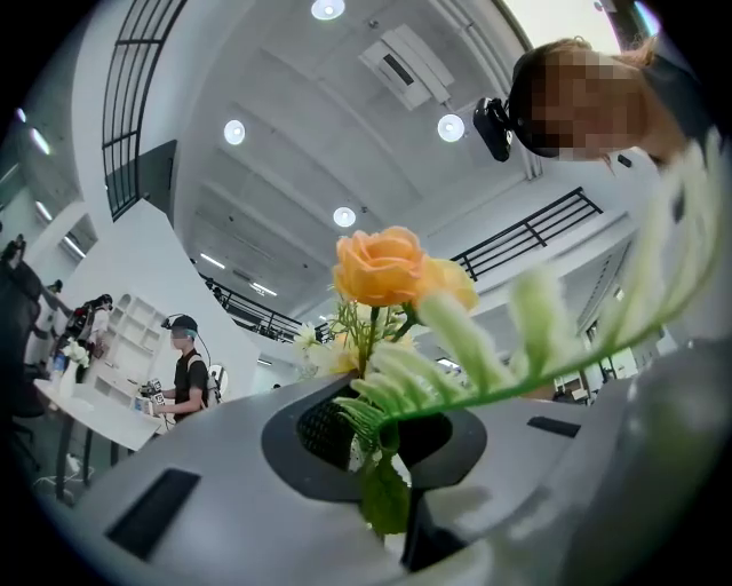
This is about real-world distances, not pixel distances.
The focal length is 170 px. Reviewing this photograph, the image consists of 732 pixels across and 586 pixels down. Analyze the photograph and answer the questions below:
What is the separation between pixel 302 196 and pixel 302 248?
1937 millimetres

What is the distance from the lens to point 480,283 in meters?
2.350

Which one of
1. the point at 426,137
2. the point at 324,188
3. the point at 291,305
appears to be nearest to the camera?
the point at 426,137

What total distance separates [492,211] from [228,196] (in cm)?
756.8

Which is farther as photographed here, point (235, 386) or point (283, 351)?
point (283, 351)

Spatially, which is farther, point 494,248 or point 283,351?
point 283,351

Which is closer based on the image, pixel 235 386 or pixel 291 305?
pixel 235 386

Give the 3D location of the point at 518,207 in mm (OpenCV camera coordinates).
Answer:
(3164, -1670, 2707)

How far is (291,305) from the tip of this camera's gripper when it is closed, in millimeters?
9109

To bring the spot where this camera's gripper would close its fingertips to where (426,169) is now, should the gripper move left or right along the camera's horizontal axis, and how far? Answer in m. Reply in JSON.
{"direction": "right", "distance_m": 1.570}

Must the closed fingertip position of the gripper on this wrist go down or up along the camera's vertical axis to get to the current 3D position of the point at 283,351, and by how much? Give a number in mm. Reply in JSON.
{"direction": "down", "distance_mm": 1892}

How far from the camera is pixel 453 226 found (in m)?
3.858

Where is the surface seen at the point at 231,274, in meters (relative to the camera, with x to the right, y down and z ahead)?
(-5.913, -0.599, 6.420)

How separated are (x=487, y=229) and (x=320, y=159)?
448.2 centimetres

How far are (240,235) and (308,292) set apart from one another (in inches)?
143.74

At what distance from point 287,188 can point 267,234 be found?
6.214 ft

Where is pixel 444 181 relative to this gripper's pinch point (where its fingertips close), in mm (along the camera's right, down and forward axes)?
(2137, -2998, 3984)

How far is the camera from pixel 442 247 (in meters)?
3.951

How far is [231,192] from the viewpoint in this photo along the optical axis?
170.17 inches

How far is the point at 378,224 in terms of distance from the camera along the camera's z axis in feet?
17.947

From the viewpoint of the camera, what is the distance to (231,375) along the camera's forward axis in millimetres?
2337

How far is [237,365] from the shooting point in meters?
2.505

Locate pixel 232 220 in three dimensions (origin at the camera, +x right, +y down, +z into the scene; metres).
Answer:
(-4.714, -2.379, 4.952)

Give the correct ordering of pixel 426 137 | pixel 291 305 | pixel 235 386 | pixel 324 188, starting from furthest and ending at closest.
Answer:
pixel 291 305, pixel 324 188, pixel 426 137, pixel 235 386

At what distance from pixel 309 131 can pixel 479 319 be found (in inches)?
219.03

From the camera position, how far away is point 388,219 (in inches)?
208.45

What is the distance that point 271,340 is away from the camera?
4.624 metres
